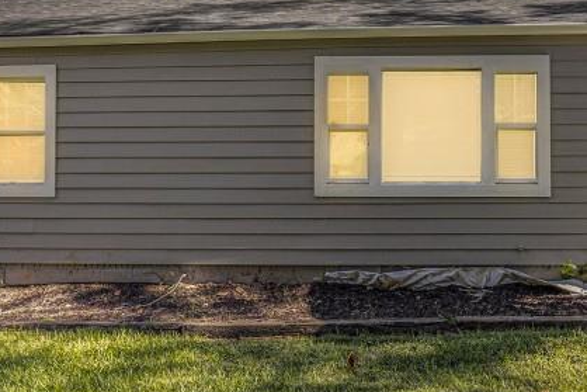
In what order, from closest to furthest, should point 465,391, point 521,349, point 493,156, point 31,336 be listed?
point 465,391
point 521,349
point 31,336
point 493,156

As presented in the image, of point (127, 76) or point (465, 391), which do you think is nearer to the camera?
point (465, 391)

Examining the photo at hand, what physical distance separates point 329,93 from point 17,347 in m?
3.75

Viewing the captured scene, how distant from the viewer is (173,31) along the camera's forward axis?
7482 millimetres

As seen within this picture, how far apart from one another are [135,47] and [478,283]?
414 cm

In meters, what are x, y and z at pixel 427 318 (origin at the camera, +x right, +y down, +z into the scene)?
(1.08, 0.97, 5.95)

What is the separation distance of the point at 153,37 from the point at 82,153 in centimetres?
143

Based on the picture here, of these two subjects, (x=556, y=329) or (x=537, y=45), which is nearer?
(x=556, y=329)

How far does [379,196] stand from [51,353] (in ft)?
10.9

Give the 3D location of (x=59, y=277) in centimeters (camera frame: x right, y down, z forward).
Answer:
(-232, 80, 806)

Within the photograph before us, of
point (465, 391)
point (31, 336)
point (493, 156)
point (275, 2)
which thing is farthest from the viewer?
point (275, 2)

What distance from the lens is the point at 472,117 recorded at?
8.95 metres

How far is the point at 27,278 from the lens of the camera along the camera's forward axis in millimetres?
8112

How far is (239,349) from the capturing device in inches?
210

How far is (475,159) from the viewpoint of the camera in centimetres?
899

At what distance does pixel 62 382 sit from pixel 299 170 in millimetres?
3410

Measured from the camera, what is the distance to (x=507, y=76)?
24.6ft

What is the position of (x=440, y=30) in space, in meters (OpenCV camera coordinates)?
(1.40, -1.57, 6.90)

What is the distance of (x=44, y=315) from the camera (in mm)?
6844

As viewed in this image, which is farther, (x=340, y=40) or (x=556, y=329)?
(x=340, y=40)

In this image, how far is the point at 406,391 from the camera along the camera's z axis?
166 inches

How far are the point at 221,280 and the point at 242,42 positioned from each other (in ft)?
7.82

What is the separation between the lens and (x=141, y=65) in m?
7.78
